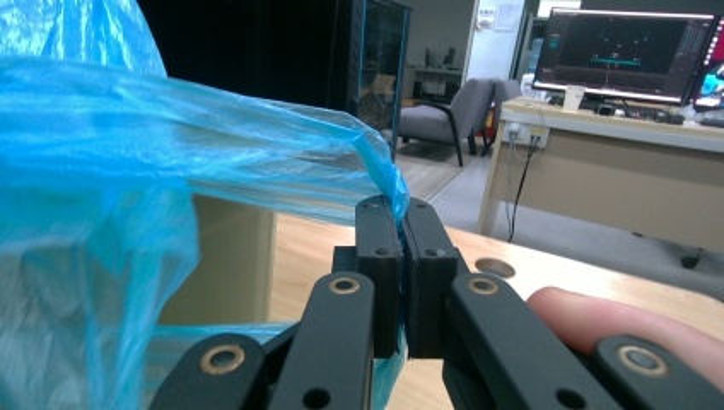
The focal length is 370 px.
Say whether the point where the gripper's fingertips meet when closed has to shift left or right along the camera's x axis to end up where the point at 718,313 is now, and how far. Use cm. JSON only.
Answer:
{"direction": "right", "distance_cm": 39.0}

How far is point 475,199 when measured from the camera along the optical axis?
2.597 meters

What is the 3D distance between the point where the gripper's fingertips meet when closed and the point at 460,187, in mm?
2792

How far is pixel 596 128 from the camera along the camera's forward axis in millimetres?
1369

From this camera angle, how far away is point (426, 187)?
2.730m

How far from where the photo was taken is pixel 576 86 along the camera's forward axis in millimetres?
1555

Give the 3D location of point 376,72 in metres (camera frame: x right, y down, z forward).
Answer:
(0.073, -0.615, 1.724)

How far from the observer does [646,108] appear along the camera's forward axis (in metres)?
1.529

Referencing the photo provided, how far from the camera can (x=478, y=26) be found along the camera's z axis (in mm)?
4566

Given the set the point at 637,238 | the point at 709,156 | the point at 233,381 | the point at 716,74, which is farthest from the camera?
the point at 637,238

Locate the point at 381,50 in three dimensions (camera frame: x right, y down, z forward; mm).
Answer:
(97, -713, 1710)

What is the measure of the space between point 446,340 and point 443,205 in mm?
2408

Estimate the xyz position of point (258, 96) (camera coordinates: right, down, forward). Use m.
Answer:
(-0.431, -0.458, 1.566)

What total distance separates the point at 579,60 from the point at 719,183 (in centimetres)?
76.4

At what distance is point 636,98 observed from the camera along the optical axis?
1.661 m

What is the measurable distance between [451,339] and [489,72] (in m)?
5.164

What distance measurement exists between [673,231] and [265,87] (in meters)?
1.676

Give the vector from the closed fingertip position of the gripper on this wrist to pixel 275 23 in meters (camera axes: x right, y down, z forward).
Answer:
(-0.340, -0.715, 1.327)

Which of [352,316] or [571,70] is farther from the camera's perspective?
[571,70]

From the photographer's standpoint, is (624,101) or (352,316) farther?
(624,101)

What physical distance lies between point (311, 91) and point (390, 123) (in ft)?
2.103

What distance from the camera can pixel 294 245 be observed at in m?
0.484

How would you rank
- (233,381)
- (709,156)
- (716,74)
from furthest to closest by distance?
(716,74) → (709,156) → (233,381)

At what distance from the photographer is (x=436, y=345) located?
83mm

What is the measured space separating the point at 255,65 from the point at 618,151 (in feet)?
4.759

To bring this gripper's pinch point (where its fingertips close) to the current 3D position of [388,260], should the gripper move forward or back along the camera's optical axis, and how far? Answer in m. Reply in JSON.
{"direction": "back", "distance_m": 0.032}

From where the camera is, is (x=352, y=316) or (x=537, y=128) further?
(x=537, y=128)
